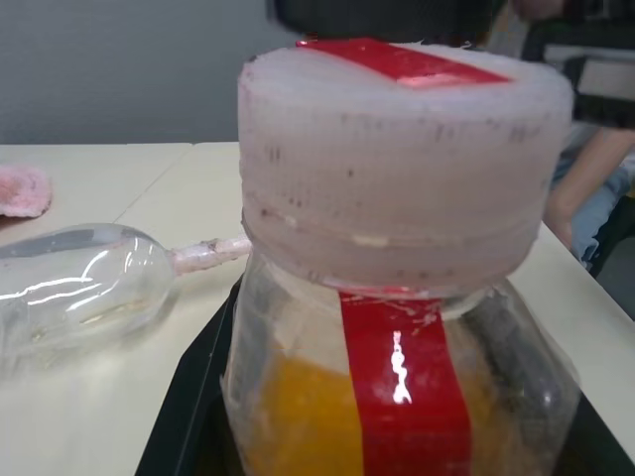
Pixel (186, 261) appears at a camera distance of 217 millimeters.
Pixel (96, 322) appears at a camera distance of 202 millimeters.
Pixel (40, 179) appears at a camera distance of 395 millimeters.
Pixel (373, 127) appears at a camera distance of 64 millimeters.
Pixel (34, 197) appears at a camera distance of 360 millimeters.
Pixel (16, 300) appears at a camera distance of 186 millimeters.
